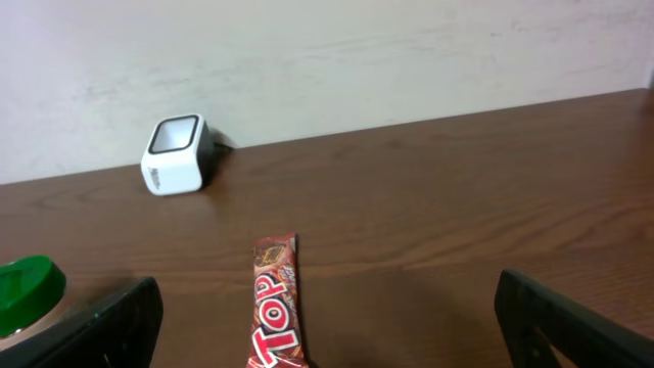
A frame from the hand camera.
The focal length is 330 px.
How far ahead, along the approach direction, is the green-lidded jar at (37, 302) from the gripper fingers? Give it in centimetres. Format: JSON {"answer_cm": 11.2}
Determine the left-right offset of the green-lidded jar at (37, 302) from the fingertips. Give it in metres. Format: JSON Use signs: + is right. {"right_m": -0.214}
